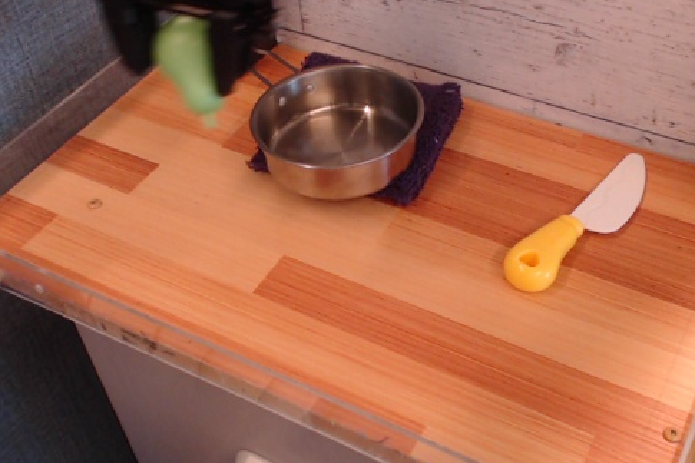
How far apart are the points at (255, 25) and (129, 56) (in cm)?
7.3
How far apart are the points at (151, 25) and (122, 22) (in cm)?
2.6
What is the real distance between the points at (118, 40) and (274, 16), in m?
0.08
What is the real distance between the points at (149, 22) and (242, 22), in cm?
6.5
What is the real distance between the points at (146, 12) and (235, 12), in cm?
6.3
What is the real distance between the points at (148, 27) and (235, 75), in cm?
5.7
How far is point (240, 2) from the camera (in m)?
0.41
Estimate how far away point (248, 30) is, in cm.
41.6
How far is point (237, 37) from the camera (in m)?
0.41
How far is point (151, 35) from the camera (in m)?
0.45
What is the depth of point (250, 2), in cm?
41.1
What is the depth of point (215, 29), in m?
0.41
